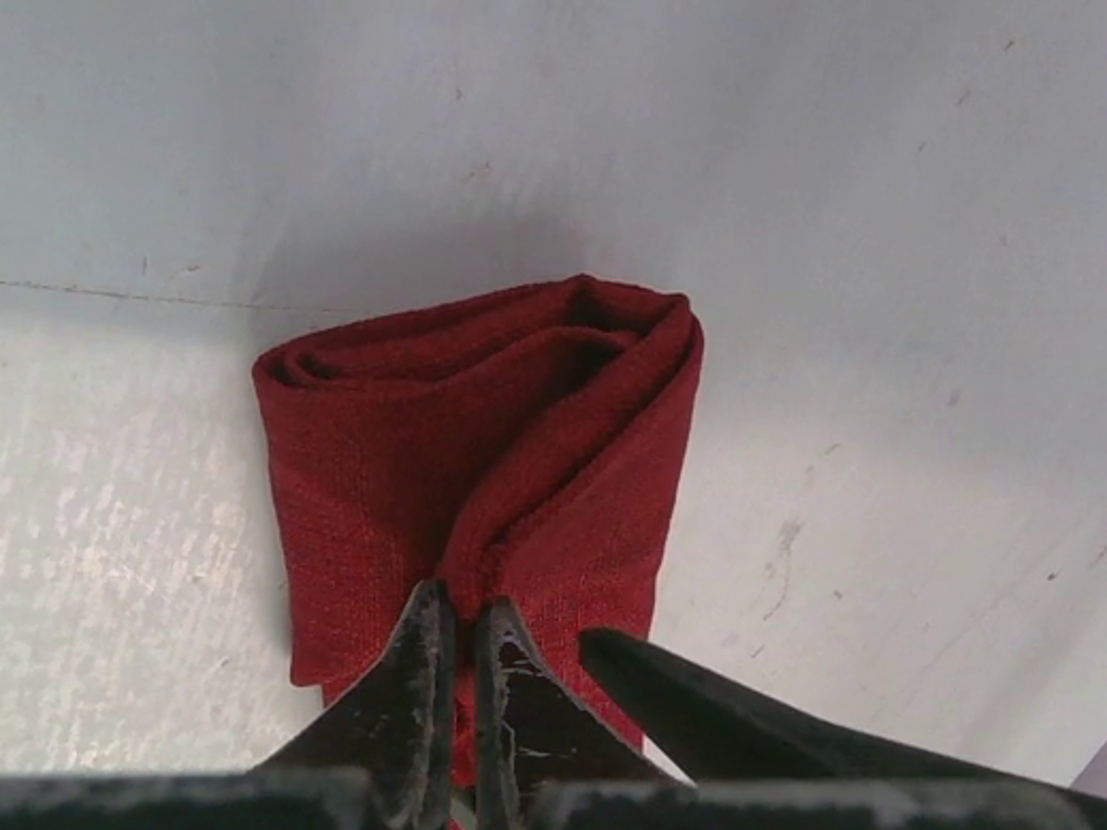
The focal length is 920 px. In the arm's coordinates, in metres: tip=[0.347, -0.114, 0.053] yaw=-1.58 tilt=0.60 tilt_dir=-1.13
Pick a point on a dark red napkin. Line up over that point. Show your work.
Dark red napkin: at (474, 419)
Where the gripper would land: (420, 549)
Offset right in the picture ≈ 0.013 m
Offset up in the picture ≈ 0.022 m
Picture right, in the arm's axes = (cos(yaw), sin(yaw)) = (cos(-1.58), sin(-1.58)) = (-0.009, -1.000)
Picture up, in the arm's axes = (-sin(yaw), cos(yaw)) = (1.000, -0.009)
Move = offset right × picture right + offset up × picture up = 0.013 × (-0.009, -1.000) + 0.022 × (1.000, -0.009) = (0.022, -0.013) m
Target = tip + move = (0.347, -0.114) + (0.022, -0.013) = (0.369, -0.127) m
Distance to move = √(0.022² + (-0.013)²) = 0.026 m
Lined up before the move (within 0.02 m)? 0.026 ≥ 0.02, so no
